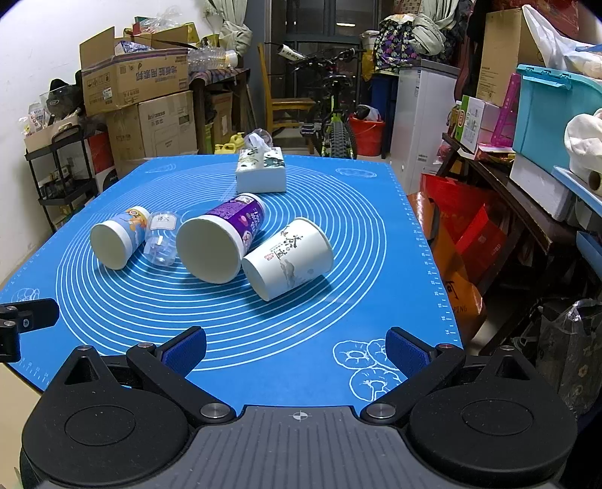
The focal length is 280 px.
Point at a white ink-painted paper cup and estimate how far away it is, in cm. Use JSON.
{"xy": [297, 253], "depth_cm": 27.2}
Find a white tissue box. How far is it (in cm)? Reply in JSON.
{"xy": [254, 177], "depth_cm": 47.2}
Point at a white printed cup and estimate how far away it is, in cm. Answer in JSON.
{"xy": [116, 238], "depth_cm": 29.6}
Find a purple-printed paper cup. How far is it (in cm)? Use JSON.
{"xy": [212, 242], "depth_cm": 28.1}
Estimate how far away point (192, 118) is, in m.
1.214
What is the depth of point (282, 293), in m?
0.300
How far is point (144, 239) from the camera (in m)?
0.322
